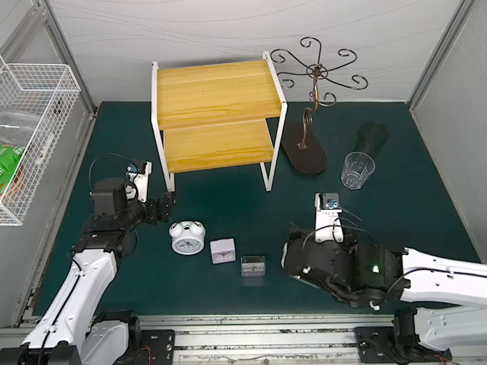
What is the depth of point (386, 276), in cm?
47.7
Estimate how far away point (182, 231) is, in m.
0.835
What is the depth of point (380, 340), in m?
0.759
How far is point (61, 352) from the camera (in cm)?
40.5
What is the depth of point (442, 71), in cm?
112.1
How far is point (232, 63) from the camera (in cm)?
86.2
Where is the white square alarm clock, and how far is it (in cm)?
(223, 250), 84.0 cm
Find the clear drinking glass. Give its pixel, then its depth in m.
(358, 165), 1.020 m
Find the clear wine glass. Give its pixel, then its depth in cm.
(16, 127), 65.9 cm
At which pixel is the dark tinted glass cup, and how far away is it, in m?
(371, 136), 0.984 m
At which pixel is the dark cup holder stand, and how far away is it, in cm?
(307, 148), 109.6 cm
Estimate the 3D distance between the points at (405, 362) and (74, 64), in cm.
117.9
